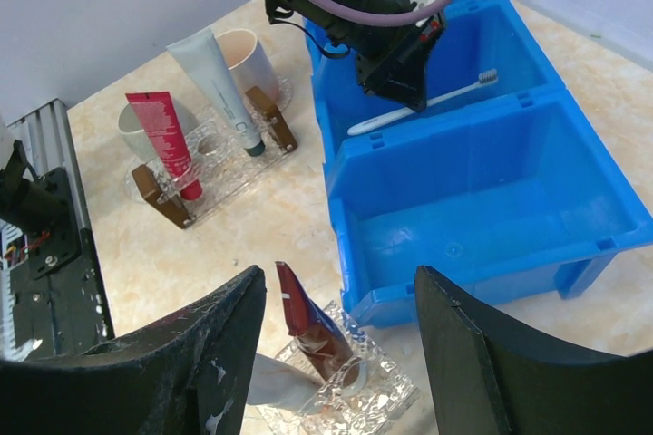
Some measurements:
The separation between the fingertips and the toothbrush measures three hundred ninety-one millimetres.
Measured sideways from the fingers, the position of the pale tube at x=195, y=52 is one hundred fifty-six millimetres to the left.
The axial distance from the jaws to the pale tube at x=195, y=52 is three hundred ten millimetres.
The TCP must translate sideways to align with the red tube at x=150, y=103, by two hundred eight millimetres to the left.
